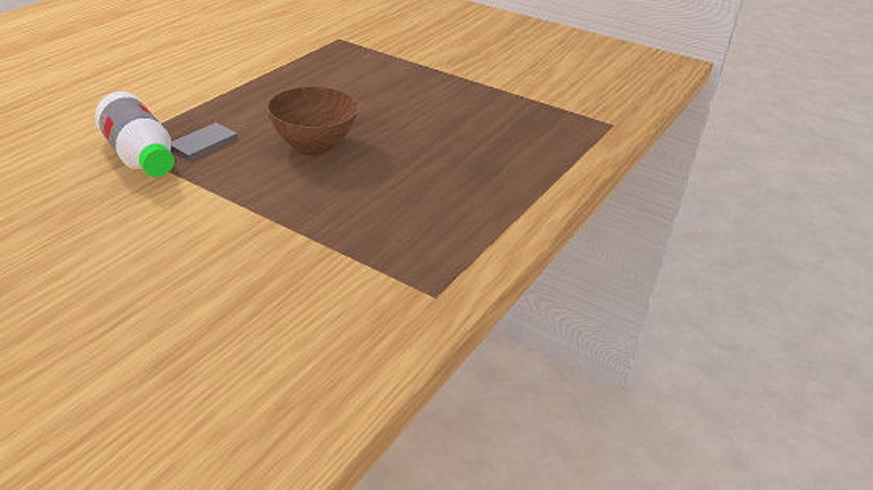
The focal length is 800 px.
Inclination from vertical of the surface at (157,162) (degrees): 0
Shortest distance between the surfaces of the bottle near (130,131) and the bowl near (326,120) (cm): 10.1
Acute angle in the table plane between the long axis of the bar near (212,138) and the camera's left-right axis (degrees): 53
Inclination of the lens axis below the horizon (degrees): 36
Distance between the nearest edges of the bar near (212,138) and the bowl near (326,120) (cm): 4.7
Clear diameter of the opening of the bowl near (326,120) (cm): 9.0
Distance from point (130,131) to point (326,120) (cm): 20.9
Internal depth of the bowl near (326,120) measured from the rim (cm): 4.4
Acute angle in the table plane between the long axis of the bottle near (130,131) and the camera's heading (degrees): 40
